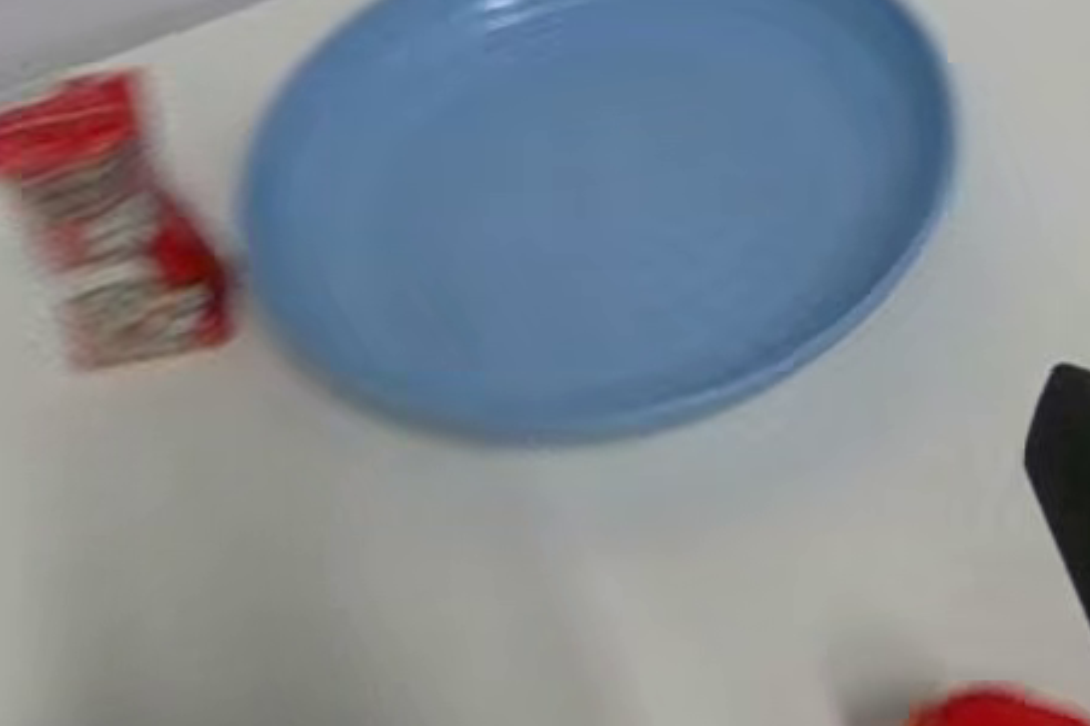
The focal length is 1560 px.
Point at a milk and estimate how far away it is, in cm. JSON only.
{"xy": [104, 218], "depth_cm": 42.1}
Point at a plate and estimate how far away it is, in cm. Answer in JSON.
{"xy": [594, 177], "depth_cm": 45.9}
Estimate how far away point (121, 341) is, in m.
0.461
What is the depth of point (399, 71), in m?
0.493
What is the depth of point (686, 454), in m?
0.397
